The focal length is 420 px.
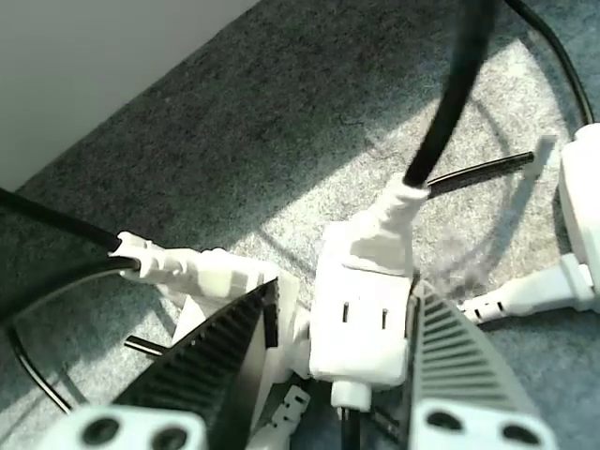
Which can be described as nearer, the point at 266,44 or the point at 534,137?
the point at 534,137

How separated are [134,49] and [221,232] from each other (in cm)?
10.5

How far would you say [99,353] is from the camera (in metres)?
0.183

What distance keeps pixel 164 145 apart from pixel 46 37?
66 millimetres

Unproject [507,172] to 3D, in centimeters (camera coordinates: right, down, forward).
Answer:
(7.6, -1.9, 15.7)

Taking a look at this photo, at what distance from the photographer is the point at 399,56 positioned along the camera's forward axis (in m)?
0.187

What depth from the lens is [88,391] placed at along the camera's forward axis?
0.179 meters

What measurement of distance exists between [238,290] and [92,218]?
12.0cm

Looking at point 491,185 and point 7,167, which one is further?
point 7,167

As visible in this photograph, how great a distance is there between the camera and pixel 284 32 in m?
0.211

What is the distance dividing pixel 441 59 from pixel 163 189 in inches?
5.42

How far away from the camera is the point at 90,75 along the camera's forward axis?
0.209 m

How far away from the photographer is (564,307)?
137 mm

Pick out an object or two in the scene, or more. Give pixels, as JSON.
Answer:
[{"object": "white plug", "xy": [390, 225]}]

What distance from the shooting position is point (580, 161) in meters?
0.124

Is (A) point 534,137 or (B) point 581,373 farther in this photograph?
(A) point 534,137

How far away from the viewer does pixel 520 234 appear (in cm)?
14.9

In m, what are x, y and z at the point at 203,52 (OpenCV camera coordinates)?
(-0.051, -0.090, 0.223)
